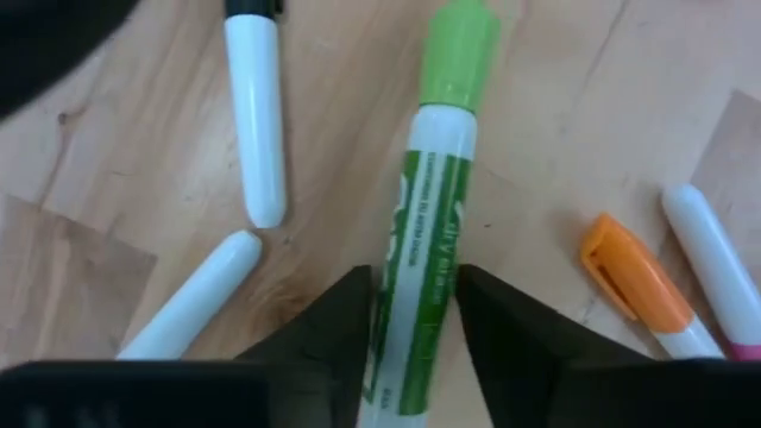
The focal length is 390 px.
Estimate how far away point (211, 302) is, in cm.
9.4
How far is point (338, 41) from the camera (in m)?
0.094
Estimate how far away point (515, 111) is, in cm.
10.0
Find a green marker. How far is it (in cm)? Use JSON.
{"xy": [431, 226], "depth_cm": 8.3}
